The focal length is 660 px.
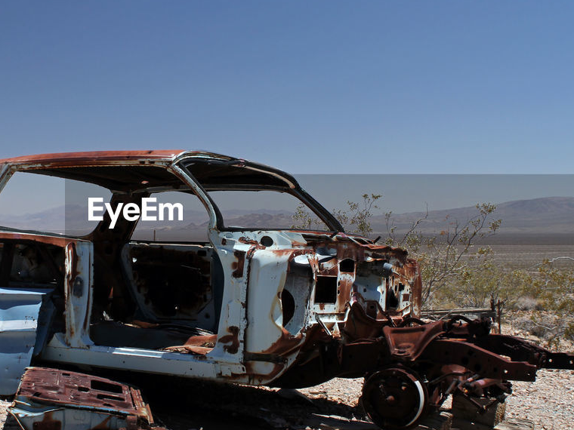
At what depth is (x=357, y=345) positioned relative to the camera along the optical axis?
14.8 feet

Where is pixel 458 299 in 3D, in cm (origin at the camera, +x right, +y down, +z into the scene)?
(367, 184, 1494)

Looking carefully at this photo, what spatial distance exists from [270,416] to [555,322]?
22.4 ft

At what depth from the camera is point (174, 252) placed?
20.3 ft

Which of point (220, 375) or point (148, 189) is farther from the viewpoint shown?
point (148, 189)

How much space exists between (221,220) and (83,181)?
2.10m

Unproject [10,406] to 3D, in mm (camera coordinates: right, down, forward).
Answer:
(-1706, 1193, 3952)

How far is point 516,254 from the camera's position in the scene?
4481cm

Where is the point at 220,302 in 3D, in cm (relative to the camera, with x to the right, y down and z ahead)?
(-61, 80, 601)

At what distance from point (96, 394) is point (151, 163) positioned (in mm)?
1625

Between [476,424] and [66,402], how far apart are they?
9.46ft

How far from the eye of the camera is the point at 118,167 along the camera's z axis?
18.0ft

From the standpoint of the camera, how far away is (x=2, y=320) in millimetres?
4581

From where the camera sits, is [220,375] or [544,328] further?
[544,328]

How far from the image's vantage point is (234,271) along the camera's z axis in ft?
14.3

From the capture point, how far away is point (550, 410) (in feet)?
20.3

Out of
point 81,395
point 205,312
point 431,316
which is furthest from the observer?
point 431,316

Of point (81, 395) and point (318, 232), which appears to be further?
point (318, 232)

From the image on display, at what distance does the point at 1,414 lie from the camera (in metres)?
4.19

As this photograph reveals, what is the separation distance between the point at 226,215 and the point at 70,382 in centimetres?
206

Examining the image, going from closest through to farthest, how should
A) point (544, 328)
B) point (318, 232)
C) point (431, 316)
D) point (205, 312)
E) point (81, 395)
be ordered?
point (81, 395) < point (318, 232) < point (205, 312) < point (431, 316) < point (544, 328)

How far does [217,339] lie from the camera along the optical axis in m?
4.40

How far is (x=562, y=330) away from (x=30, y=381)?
7799 millimetres
